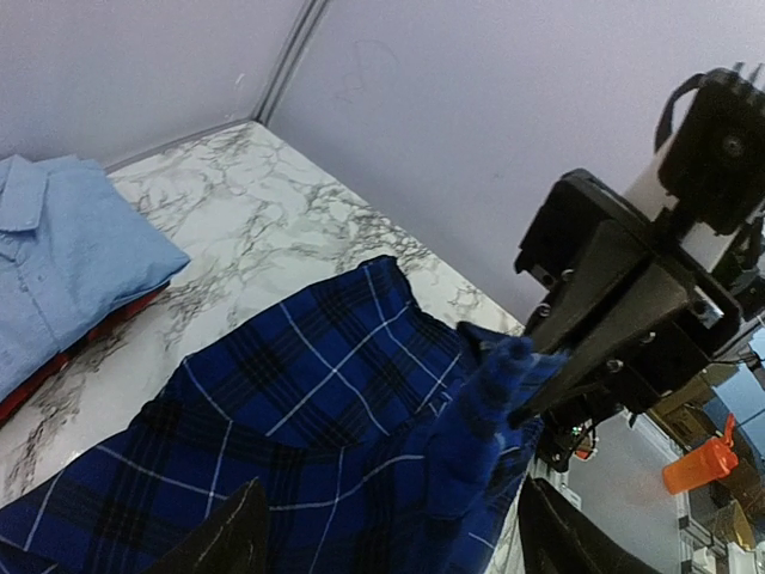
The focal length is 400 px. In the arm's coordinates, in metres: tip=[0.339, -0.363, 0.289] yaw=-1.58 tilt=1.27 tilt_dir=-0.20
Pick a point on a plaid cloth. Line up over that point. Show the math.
Plaid cloth: pixel (323, 401)
Where the gripper would land: (223, 566)
Gap right in the picture ≈ 0.071 m
Gap up in the picture ≈ 0.184 m
Picture right, in the arm's axes = (cos(yaw), sin(yaw)) = (cos(-1.58), sin(-1.58)) = (-0.009, -1.000)
Picture up, in the arm's axes = (-sin(yaw), cos(yaw)) = (1.000, -0.009)
Move = gap right × picture right + gap up × picture up = 0.071 × (-0.009, -1.000) + 0.184 × (1.000, -0.009) = (0.183, -0.073) m
New position = tip + move = (0.339, -0.363) + (0.183, -0.073) = (0.522, -0.436) m
Distance to move = √(0.183² + (-0.073)²) = 0.197 m
Lined up to begin with (within 0.02 m)? 0.197 ≥ 0.02, so no
